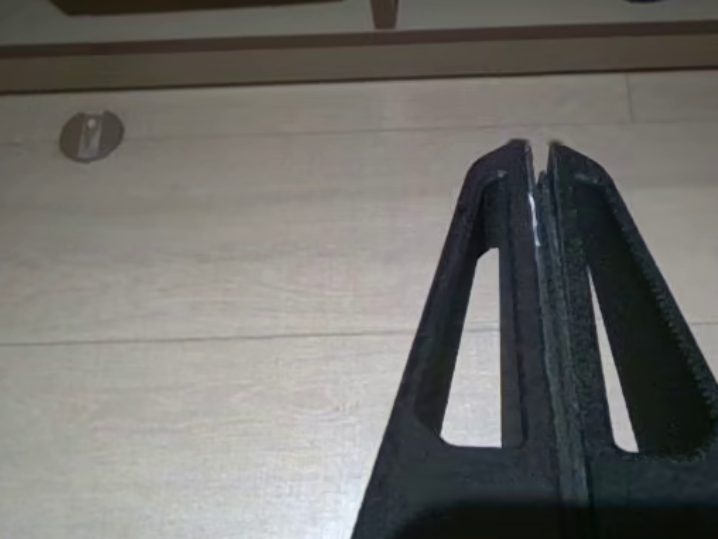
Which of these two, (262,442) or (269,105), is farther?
(269,105)

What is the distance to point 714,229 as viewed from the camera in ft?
2.47

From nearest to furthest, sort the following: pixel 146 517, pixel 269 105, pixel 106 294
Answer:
pixel 146 517, pixel 106 294, pixel 269 105

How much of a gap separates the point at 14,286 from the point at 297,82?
30.3cm

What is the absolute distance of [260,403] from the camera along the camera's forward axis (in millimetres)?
737

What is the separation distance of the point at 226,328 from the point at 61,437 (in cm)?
14.9

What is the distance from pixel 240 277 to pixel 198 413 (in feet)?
0.39

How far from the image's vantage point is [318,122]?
84.2 centimetres

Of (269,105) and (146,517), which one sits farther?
(269,105)

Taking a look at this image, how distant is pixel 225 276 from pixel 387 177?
16.3cm

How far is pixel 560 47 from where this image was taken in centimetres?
79.7

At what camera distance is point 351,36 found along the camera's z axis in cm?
79.5

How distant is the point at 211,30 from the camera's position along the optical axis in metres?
0.81

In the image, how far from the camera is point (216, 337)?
30.13 inches

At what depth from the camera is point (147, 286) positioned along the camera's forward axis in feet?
2.60

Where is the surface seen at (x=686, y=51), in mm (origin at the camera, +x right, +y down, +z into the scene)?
(295, -196, 792)

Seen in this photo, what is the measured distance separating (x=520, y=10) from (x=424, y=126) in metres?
0.13

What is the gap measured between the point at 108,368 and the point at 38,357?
60 millimetres

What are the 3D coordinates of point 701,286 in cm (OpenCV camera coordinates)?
(28.3, 1.4, 73.3)

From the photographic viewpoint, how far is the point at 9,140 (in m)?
0.87

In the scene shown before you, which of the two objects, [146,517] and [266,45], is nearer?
[146,517]

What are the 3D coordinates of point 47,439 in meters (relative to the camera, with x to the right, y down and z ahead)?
(-0.238, 0.130, 0.747)

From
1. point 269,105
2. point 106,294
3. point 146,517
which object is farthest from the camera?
point 269,105
